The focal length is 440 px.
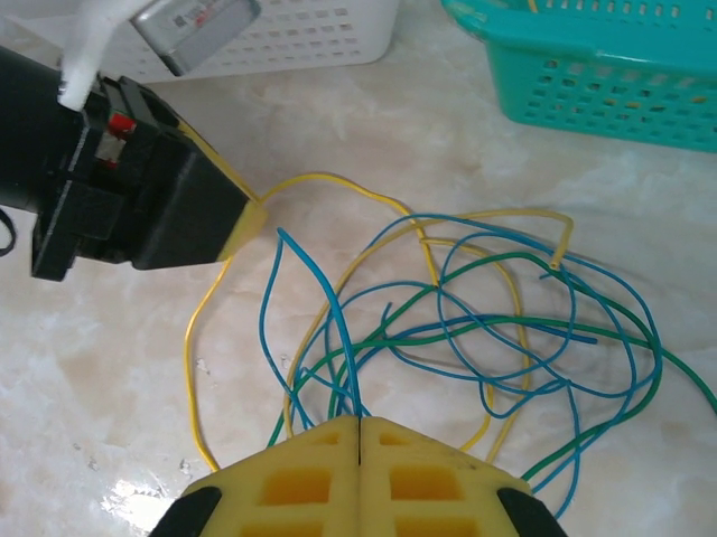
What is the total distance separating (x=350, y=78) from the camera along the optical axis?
0.952 ft

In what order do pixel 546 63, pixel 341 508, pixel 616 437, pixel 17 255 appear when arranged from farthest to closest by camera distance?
pixel 17 255
pixel 616 437
pixel 546 63
pixel 341 508

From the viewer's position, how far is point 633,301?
22.3 centimetres

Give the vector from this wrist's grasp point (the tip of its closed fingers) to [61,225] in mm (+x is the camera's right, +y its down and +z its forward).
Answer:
(-101, -51, 54)

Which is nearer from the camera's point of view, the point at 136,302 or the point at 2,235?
the point at 136,302

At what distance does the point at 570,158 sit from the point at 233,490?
0.253 meters

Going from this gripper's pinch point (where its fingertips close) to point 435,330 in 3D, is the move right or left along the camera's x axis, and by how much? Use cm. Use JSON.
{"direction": "right", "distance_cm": 4.0}

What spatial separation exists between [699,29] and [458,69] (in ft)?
0.453

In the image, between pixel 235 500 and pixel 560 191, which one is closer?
pixel 235 500

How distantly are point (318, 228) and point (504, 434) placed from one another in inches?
5.90

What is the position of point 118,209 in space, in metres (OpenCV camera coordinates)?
(-0.086, -0.023, 0.156)

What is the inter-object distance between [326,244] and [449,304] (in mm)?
79

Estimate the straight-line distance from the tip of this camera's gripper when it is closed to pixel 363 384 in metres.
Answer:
0.142

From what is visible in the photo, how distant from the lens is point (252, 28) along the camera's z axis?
0.264 m

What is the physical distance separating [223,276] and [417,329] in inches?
4.69

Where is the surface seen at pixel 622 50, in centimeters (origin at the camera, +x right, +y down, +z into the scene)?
(9.0, -7.6, 14.8)

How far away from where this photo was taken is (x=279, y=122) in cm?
28.9

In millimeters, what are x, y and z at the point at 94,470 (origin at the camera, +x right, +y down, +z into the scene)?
(-147, 110, 242)

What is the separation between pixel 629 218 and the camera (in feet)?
0.773

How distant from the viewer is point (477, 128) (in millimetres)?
265

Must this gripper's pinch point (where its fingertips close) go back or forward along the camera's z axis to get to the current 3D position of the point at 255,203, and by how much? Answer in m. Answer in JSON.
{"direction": "forward", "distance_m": 0.115}

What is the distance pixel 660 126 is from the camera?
21.7 cm

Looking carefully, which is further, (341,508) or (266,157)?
(266,157)

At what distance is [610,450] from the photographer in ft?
0.677

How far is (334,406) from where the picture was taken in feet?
0.758

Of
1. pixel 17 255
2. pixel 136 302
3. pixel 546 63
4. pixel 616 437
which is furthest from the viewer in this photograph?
pixel 17 255

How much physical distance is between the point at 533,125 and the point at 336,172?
0.395 ft
